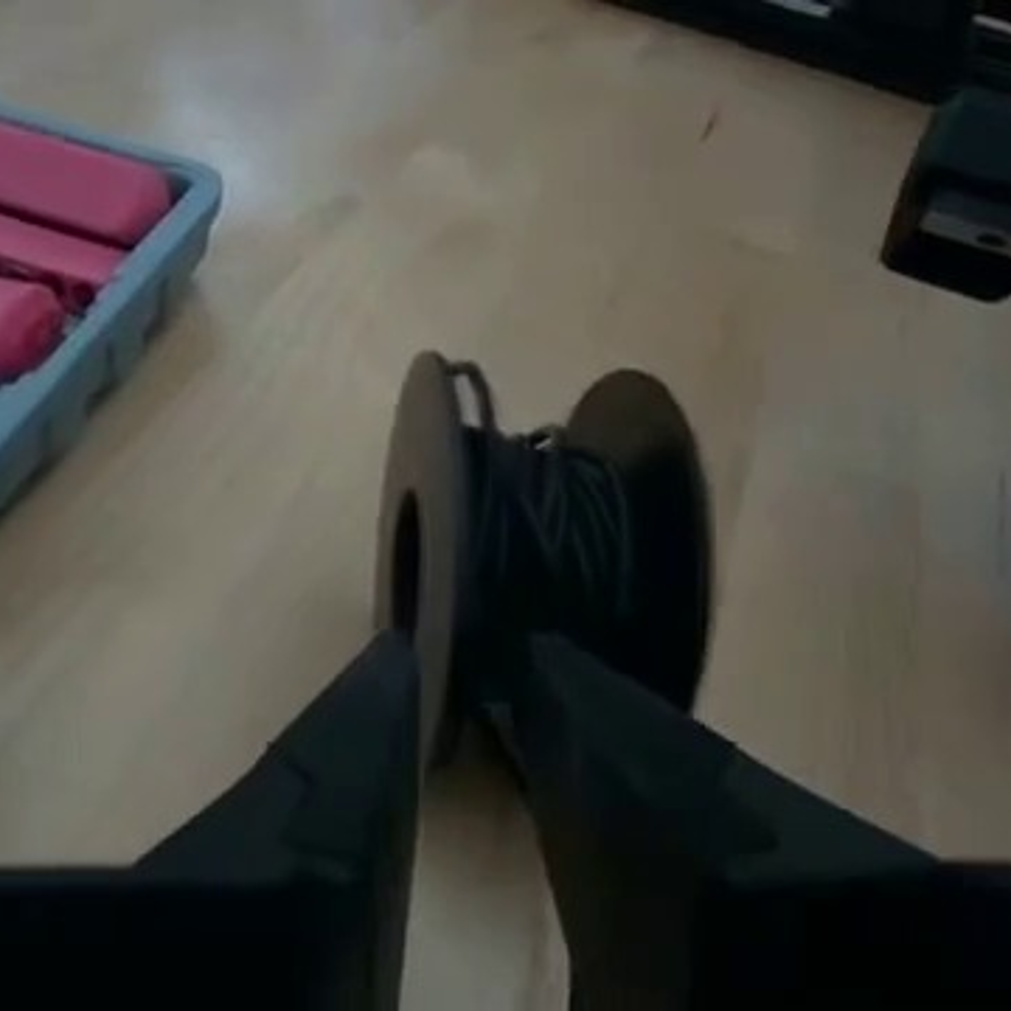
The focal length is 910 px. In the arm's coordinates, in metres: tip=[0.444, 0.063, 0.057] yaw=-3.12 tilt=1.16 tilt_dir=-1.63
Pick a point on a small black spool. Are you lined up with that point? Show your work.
Small black spool: pixel (563, 549)
Where the gripper would land if lowered straight down: (389, 868)
Gap right in the image ≈ 0.013 m
Gap up in the image ≈ 0.021 m
Image right, in the arm's axes = (cos(yaw), sin(yaw)) = (cos(-3.12), sin(-3.12)) = (-1.000, -0.022)
Image up, in the arm's axes = (-sin(yaw), cos(yaw)) = (0.022, -1.000)
Move = gap right · image right + gap up · image up = 0.013 · (-1.000, -0.022) + 0.021 · (0.022, -1.000) = (-0.013, -0.021) m
Target = tip + move = (0.444, 0.063) + (-0.013, -0.021) = (0.431, 0.042) m
Length of the move = √((-0.013)² + (-0.021)²) = 0.025 m
Lined up (within 0.02 m)? 0.025 ≥ 0.02, so no
